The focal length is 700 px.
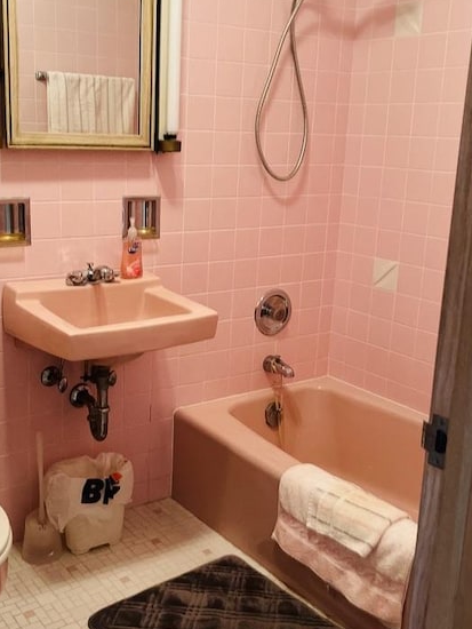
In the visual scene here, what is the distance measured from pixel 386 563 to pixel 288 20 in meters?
1.79

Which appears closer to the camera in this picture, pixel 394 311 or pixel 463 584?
pixel 463 584

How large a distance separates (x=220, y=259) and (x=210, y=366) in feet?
1.33

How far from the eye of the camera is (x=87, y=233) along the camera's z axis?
2203 mm

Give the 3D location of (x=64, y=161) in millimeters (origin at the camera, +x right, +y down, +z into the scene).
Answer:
(-522, -465, 2099)

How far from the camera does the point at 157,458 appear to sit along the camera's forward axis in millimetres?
2587

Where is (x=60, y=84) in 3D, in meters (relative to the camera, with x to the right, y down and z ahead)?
(-0.52, -0.68, 2.02)

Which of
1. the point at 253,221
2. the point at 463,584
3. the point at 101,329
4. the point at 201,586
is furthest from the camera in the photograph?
the point at 253,221

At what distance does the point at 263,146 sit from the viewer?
8.28 ft

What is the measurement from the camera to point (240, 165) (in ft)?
8.16

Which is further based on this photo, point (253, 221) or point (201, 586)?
point (253, 221)

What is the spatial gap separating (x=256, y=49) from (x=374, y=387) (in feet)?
4.42

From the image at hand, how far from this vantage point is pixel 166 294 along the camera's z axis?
2223 millimetres

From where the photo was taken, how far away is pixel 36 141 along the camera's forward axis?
200 cm

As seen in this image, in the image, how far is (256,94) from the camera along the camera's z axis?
2453mm

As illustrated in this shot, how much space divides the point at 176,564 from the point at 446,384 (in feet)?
5.32

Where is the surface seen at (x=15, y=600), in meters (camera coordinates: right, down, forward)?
(-0.65, 0.84, 2.06)

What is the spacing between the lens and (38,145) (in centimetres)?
200

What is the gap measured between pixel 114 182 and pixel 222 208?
433 mm

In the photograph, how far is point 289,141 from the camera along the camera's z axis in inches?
102

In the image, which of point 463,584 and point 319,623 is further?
point 319,623

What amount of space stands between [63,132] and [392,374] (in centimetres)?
150

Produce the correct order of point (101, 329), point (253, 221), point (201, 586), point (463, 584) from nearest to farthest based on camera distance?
point (463, 584)
point (101, 329)
point (201, 586)
point (253, 221)
